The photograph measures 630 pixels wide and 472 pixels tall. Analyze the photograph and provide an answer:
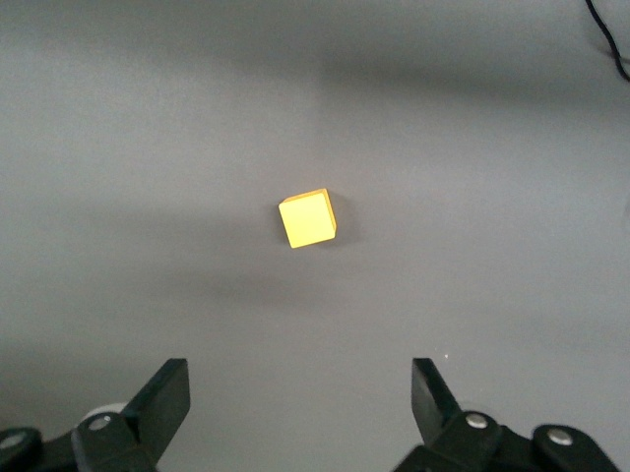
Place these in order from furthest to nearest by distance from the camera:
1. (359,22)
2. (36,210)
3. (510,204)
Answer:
(36,210), (510,204), (359,22)

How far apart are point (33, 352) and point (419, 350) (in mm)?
521

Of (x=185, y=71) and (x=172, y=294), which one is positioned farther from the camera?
(x=172, y=294)

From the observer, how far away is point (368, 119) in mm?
428

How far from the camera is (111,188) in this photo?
46.3cm

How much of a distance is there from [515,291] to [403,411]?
21.2 cm

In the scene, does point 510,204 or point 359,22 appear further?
point 510,204

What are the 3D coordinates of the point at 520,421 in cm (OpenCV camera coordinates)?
(26.5, 24.1, 49.3)

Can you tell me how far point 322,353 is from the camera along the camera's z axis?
0.49 m

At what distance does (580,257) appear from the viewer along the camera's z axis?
444 mm

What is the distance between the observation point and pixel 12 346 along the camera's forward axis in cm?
51.9

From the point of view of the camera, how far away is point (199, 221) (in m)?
0.47

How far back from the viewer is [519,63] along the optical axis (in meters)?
0.41

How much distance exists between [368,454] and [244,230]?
35.0 cm

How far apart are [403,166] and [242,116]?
7.58 inches

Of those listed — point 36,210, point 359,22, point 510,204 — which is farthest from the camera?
point 36,210

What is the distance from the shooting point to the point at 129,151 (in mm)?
452

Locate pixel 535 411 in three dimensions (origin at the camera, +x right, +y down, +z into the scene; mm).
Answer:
(282, 226, 489)

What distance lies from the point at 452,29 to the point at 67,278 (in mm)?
553

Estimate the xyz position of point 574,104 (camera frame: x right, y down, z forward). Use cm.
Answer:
(28.0, -14.5, 41.1)

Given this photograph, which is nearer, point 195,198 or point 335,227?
point 335,227

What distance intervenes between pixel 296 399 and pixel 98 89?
0.46 m

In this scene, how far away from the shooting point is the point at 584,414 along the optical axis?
48.5 centimetres
